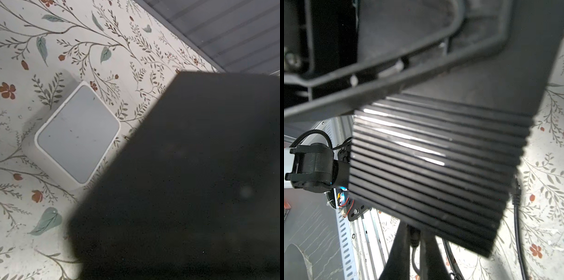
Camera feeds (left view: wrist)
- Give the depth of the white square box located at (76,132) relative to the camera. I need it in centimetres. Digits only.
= 36.6
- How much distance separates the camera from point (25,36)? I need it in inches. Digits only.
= 15.1
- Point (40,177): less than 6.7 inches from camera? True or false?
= false
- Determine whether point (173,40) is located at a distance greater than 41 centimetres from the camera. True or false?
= true
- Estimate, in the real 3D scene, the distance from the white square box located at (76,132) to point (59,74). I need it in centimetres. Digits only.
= 7.8
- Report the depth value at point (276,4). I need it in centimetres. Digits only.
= 61.0
